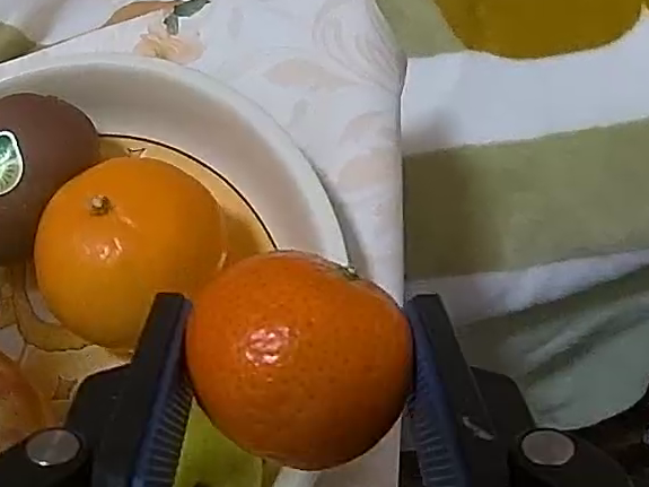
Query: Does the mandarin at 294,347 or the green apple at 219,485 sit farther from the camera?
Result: the green apple
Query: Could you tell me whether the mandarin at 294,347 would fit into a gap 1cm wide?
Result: no
